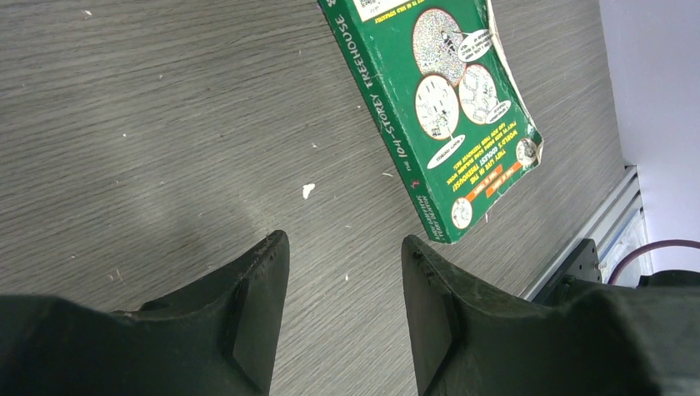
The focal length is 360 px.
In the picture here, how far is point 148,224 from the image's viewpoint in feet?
0.546

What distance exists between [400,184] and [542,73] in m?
0.243

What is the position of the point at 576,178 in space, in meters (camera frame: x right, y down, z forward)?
(0.274, -0.023, 0.432)

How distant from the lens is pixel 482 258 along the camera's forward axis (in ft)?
1.046

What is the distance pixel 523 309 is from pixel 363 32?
0.620 ft

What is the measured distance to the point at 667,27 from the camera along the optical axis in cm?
44.9

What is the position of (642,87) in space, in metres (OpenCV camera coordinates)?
(0.404, -0.152, 0.493)

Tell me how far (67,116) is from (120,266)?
0.067 meters

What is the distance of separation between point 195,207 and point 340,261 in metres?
0.094

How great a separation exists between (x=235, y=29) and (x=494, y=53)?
0.198 m

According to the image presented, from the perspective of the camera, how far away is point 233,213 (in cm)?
19.0

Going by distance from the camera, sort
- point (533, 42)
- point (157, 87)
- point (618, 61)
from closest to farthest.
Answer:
point (157, 87) < point (533, 42) < point (618, 61)

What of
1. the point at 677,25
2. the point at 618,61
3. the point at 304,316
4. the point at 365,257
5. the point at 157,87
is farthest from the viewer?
the point at 618,61

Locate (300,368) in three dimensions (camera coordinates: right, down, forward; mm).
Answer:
(-29, 101, 212)

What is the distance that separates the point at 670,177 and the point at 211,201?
2.111ft

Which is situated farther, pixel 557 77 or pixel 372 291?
pixel 557 77

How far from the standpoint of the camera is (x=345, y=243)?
0.232m

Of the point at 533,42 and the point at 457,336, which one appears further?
the point at 533,42

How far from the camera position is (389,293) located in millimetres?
254

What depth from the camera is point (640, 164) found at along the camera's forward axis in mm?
546

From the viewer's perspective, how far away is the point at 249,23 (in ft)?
0.641

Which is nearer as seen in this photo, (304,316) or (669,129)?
(304,316)

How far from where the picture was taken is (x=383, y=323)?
250 mm
